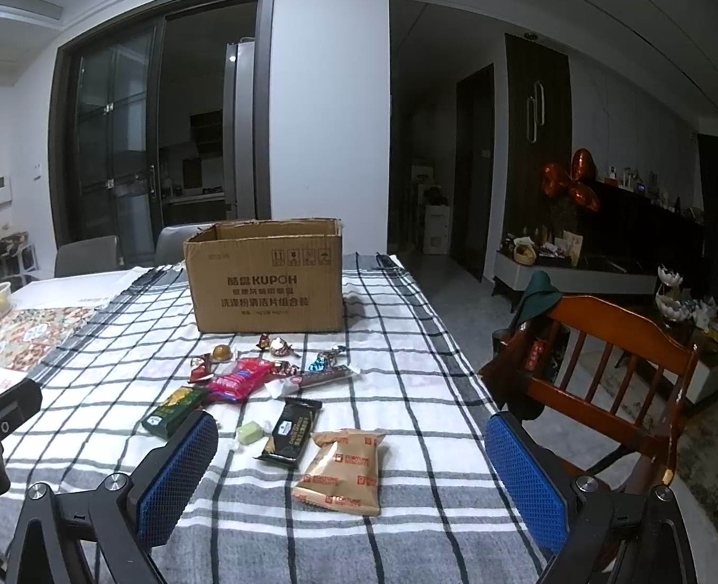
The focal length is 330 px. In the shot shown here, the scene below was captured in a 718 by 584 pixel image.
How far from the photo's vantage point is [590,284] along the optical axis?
2274 millimetres

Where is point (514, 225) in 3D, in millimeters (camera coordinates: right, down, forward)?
(1295, -574, 2468)

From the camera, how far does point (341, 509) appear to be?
211 mm

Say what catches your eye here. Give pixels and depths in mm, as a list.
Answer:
- flat black bar wrapper [293,430]: 288 mm
- small pale green square sweet [248,431]: 283 mm

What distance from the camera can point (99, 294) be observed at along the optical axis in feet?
2.17

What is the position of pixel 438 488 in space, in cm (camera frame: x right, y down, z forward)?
(6.9, 16.5, 23.5)

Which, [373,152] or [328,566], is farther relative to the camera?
[373,152]

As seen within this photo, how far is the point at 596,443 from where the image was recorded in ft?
3.46

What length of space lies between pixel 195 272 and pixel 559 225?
282.4 cm

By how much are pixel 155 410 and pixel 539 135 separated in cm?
291.5

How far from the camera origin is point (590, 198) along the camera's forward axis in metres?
2.07

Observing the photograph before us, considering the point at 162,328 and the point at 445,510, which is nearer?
the point at 445,510

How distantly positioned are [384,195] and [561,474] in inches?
64.62

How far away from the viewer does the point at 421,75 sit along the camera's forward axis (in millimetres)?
3260

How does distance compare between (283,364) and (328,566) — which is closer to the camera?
(328,566)

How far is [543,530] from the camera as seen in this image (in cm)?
5.6

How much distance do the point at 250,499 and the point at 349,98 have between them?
1.65 meters

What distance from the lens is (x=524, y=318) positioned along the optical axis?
544 millimetres
